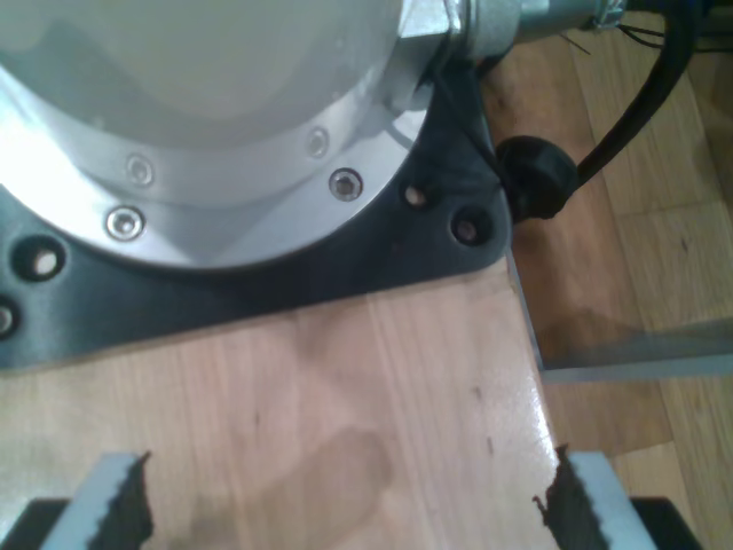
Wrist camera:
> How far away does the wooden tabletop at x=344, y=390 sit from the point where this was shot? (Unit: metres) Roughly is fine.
0.19m.
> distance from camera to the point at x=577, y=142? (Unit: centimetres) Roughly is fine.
119cm.
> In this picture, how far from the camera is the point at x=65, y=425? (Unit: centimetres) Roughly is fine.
17cm.
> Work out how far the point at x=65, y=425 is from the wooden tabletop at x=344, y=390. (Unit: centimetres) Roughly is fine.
7cm.
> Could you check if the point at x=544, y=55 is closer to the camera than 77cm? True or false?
False.
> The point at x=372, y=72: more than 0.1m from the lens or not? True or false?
True.
